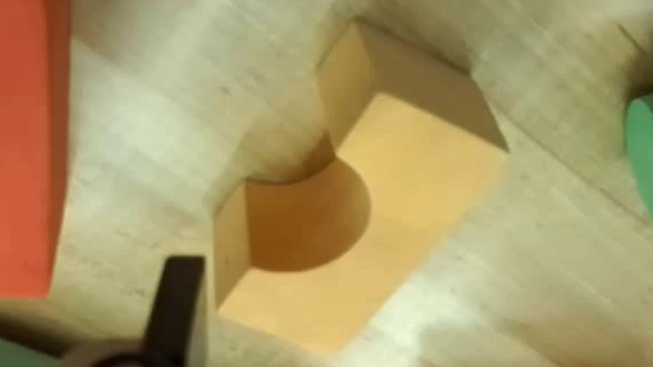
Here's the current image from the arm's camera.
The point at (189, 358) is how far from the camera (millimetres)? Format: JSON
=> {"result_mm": 124}
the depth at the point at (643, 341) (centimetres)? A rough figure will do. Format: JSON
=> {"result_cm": 30}
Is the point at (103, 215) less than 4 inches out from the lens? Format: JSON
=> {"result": false}
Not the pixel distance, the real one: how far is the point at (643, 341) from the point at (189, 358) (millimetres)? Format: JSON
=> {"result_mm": 223}
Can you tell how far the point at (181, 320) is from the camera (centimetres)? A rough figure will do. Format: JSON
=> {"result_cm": 13}
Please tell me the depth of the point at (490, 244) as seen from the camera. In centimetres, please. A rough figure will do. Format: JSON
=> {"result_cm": 26}
